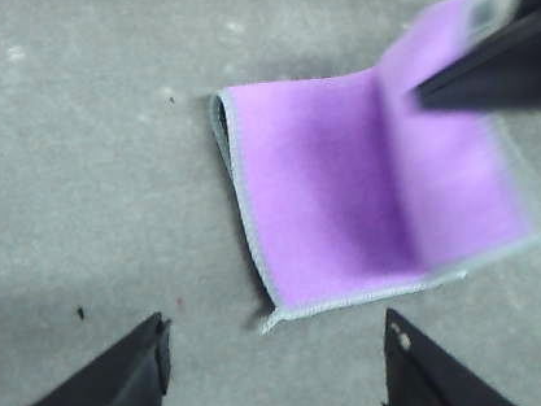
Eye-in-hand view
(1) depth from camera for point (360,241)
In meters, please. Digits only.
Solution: 0.319
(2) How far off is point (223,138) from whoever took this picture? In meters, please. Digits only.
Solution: 0.323
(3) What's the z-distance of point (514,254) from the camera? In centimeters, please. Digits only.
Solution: 35.9
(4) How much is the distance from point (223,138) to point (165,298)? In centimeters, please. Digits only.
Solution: 9.5
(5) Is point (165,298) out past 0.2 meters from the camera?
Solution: Yes.
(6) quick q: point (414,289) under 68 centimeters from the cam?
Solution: Yes.
